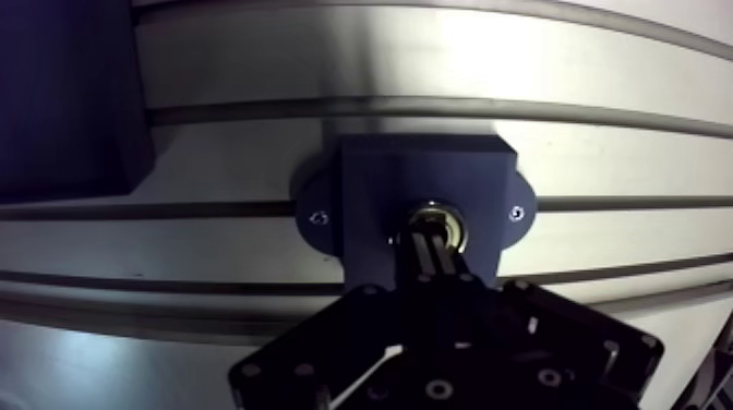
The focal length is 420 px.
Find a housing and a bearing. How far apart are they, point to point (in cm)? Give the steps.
Housing: at (372, 196), depth: about 17.4 cm
Bearing: at (451, 218), depth: about 17.5 cm
Offset in the image plane: about 3.5 cm
Depth offset = 17.5 - 17.4 = 0.1 cm
Distance = sqrt(offset in the image plane^2 + depth offset^2) = sqrt(3.5^2 + 0.1^2) = 3.5 cm
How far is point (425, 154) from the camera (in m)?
0.168
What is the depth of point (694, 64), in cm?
16.6
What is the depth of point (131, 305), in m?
0.236
